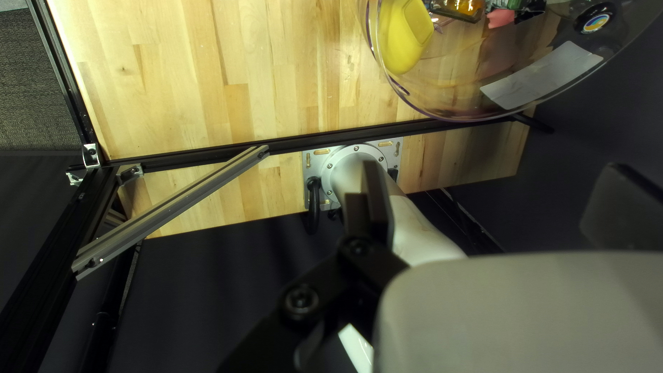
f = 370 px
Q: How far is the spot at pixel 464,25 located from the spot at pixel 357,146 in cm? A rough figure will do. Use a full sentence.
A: The direct distance between the spot at pixel 464,25 and the spot at pixel 357,146 works out to 25 centimetres.
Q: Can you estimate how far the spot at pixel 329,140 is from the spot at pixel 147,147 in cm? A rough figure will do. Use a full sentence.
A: The estimated distance from the spot at pixel 329,140 to the spot at pixel 147,147 is 28 centimetres.
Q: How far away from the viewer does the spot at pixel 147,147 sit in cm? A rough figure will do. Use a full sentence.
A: The depth of the spot at pixel 147,147 is 55 centimetres.
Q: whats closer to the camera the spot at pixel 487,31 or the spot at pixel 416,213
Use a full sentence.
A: Checking the spot at pixel 487,31 against the spot at pixel 416,213, the one with less depth is the spot at pixel 416,213.
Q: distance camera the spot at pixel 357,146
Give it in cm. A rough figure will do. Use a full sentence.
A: The distance from the camera to the spot at pixel 357,146 is 62 centimetres.
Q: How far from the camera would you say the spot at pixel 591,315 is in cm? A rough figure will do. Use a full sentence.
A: The estimated depth of the spot at pixel 591,315 from the camera is 7 centimetres.
